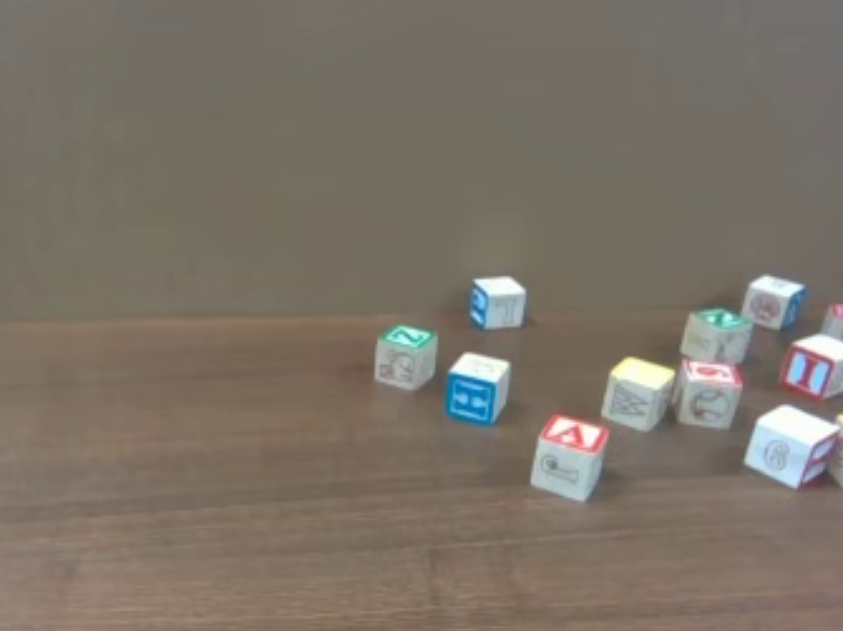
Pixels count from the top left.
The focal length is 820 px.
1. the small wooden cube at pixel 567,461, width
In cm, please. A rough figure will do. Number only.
3
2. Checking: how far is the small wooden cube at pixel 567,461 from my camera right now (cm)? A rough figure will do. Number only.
42
